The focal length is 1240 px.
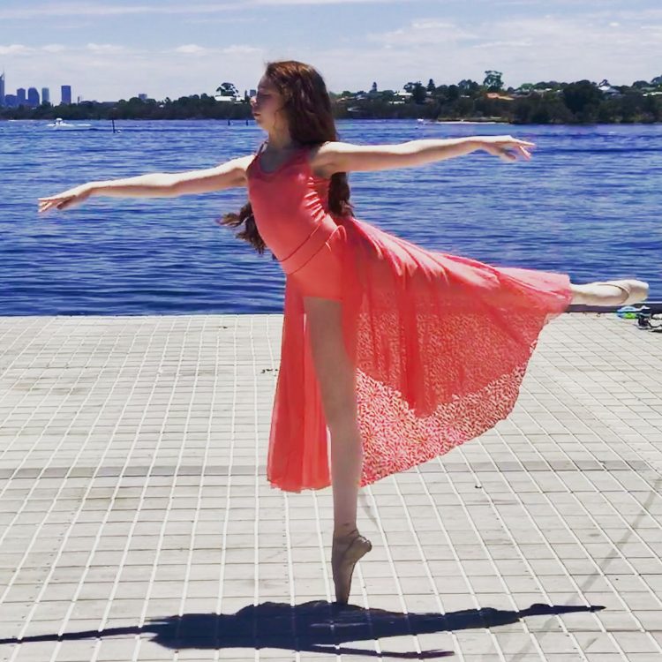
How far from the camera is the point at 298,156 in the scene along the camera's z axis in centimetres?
403

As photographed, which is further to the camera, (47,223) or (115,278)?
(47,223)

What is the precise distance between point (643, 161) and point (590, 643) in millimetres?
53380

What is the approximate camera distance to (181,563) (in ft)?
15.1

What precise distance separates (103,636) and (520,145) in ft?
6.84

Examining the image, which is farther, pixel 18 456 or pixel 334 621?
pixel 18 456

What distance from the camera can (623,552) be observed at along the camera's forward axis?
4684 millimetres

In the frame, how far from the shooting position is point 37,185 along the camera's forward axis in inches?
1467

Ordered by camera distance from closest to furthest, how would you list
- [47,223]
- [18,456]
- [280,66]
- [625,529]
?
1. [280,66]
2. [625,529]
3. [18,456]
4. [47,223]

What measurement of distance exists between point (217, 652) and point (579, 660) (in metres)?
1.11

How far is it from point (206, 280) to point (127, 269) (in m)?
1.88

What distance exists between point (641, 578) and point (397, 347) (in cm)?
121

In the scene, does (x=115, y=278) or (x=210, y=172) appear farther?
(x=115, y=278)

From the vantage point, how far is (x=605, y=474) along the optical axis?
5641 mm

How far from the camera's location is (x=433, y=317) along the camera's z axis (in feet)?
14.1

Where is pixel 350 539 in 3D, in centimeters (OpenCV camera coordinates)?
(7, 70, 414)

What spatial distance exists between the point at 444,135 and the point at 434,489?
67872mm

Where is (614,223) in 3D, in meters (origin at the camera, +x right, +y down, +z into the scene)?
(6.72, -2.54, 29.42)

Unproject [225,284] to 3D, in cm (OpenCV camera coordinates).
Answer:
(-153, -67, 1798)

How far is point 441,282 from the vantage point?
4270mm

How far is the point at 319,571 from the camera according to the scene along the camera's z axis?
4551 mm

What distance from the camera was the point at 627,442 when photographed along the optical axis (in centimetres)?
618

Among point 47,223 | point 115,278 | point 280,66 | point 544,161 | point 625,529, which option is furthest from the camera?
point 544,161
